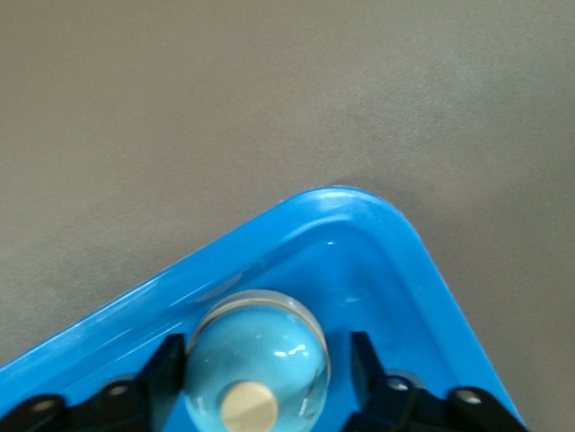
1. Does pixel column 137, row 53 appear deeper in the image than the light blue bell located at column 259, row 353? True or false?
true
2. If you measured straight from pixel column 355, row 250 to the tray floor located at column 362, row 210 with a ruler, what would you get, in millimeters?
Straight line: 31 mm.
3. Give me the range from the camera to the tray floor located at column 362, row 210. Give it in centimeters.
13 cm from the camera.
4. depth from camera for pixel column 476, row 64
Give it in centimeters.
Pixel column 476, row 64 sits about 16 cm away.
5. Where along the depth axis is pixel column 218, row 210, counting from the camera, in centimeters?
Estimated at 17 cm.
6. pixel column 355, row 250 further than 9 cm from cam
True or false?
true
